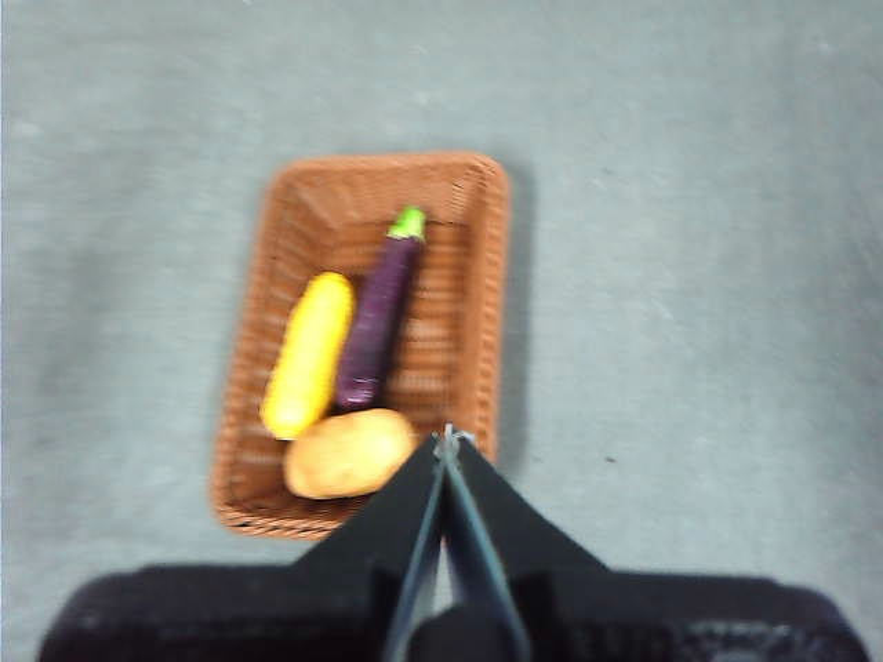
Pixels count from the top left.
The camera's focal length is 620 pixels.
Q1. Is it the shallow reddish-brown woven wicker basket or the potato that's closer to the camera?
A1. The potato.

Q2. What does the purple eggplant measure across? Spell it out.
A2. Three centimetres.

